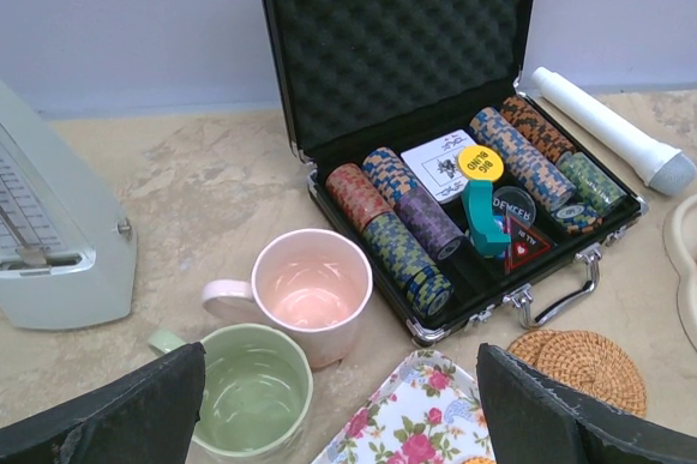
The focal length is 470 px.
From the camera's view, does putting your hand on the right side of the white metronome and pushing move the white metronome toward the smooth green cup at (257, 393)? Answer: No
From the camera's view, which side of the smooth green cup at (257, 393) should I push, right or left, to slide it away from the white metronome? Answer: Left
Treating the picture as a map oriented with south at the top, which is further south: the smooth green cup at (257, 393) or the pink cup at (311, 285)? Answer: The pink cup
With a dark bar growing down from the image's top, would the white metronome stay uncovered longer than the smooth green cup at (257, 393)? Answer: No
